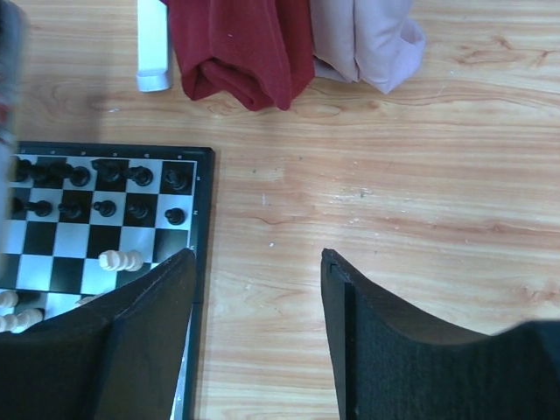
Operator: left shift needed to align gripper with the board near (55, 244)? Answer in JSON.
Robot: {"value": true}
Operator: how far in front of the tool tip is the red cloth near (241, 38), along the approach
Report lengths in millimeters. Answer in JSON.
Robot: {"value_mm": 160}
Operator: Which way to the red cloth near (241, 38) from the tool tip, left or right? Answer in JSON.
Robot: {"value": "left"}
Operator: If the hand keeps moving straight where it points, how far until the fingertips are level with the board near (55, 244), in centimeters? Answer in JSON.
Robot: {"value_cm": 11.6}
